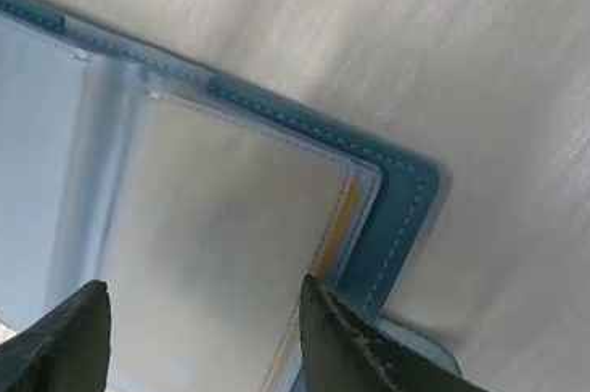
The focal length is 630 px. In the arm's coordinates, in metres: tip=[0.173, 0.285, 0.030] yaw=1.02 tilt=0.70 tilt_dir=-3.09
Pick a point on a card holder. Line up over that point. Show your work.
Card holder: pixel (31, 105)
Going straight down, the gripper lands at: (233, 268)
Gap right in the image ≈ -0.058 m
Gap up in the image ≈ 0.039 m
Image right, in the arm's axes = (cos(yaw), sin(yaw)) = (cos(1.02), sin(1.02)) = (0.523, 0.852)
Image up, in the arm's axes = (-sin(yaw), cos(yaw)) = (-0.852, 0.523)
Move = gap right · image right + gap up · image up = -0.058 · (0.523, 0.852) + 0.039 · (-0.852, 0.523) = (-0.064, -0.029) m
Goal = tip + move = (0.173, 0.285) + (-0.064, -0.029) = (0.109, 0.256) m
Distance to move = √((-0.064)² + (-0.029)²) = 0.070 m
Lined up to begin with (within 0.02 m)? 0.070 ≥ 0.02, so no
